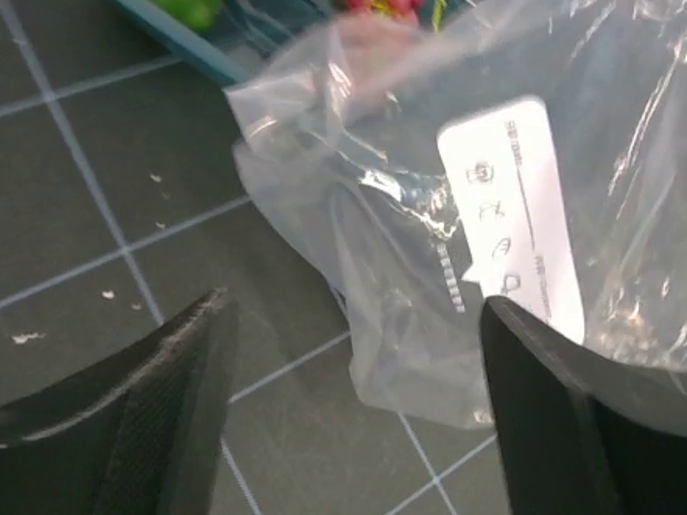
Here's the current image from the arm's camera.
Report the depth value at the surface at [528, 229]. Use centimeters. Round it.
Approx. 23 centimeters
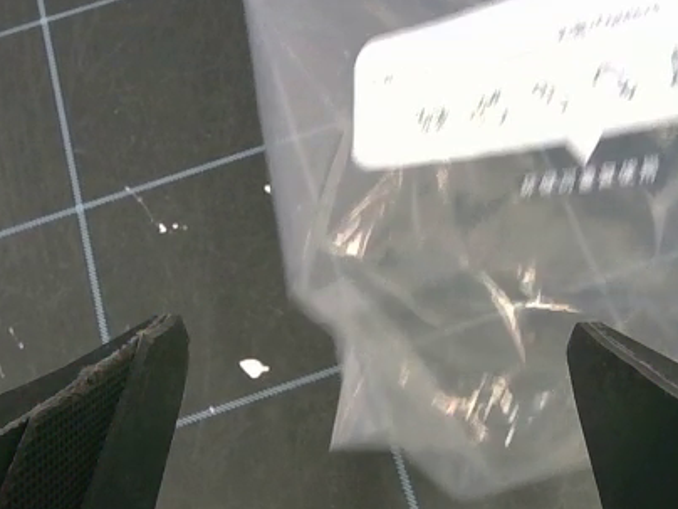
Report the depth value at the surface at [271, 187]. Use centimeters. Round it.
Approx. 30 centimeters
